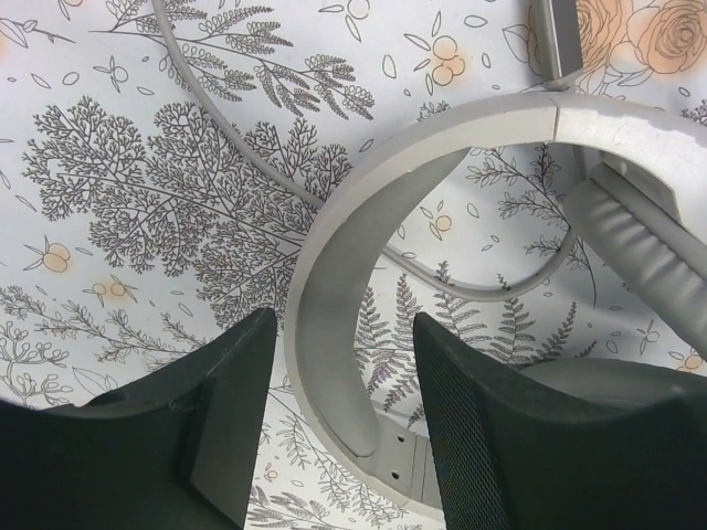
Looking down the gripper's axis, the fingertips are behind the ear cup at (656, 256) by 0.7 centimetres.
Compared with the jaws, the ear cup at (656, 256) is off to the right.
